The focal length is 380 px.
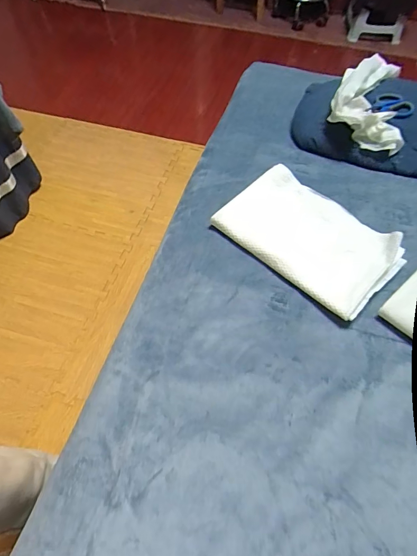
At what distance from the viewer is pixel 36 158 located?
1503 millimetres

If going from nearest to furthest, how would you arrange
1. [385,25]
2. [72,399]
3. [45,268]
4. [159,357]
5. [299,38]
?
[159,357] → [72,399] → [45,268] → [385,25] → [299,38]

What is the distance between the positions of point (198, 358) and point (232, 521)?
0.17 metres

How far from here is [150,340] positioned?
0.49 meters

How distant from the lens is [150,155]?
1544 millimetres

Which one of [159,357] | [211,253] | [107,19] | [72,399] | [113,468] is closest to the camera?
[113,468]

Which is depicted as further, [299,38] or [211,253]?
[299,38]

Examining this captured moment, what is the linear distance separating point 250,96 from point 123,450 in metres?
0.69

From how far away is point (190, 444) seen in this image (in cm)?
42.1

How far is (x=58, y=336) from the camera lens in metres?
1.16

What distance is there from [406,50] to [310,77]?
173.0 centimetres

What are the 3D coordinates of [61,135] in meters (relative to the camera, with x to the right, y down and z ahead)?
(-0.608, -0.589, 1.583)

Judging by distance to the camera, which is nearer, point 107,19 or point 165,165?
point 165,165

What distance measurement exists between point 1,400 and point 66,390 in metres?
0.17

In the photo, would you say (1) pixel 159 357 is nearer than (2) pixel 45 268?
Yes

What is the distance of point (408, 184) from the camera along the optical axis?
633 mm

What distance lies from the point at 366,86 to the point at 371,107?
47 millimetres

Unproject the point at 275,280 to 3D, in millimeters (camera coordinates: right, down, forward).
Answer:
(93, 4, 532)

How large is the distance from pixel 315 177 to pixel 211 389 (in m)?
0.40

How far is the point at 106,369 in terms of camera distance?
1.582 feet

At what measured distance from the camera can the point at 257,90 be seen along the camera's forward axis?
31.24 inches

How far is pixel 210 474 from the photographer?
1.338ft

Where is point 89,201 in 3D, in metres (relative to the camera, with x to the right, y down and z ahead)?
(-0.455, -0.294, 1.465)
